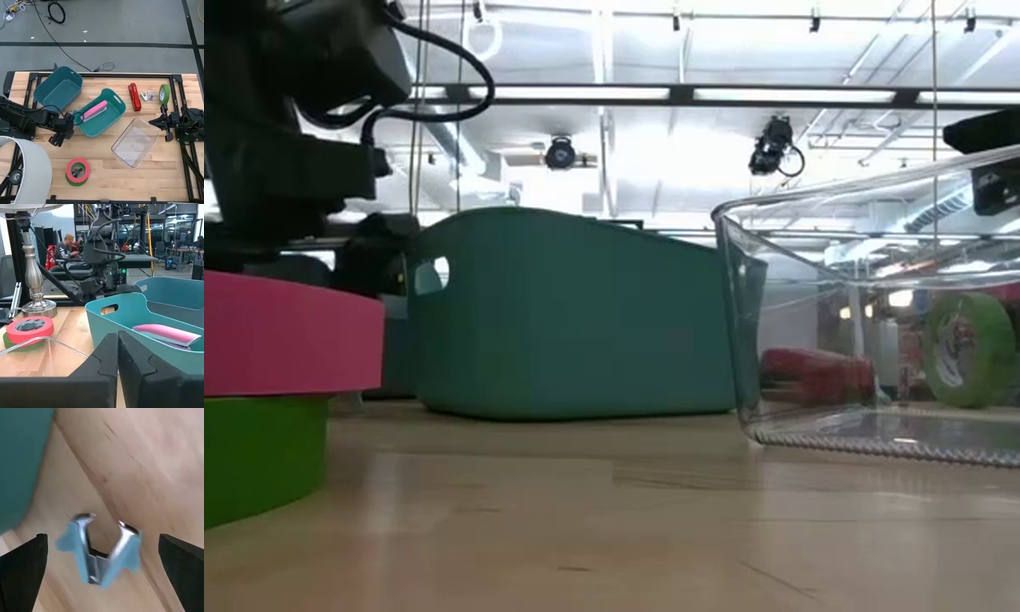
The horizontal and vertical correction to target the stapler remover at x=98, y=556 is 3 millimeters left and 16 millimeters down.
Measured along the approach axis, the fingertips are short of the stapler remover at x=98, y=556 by 11 millimeters.
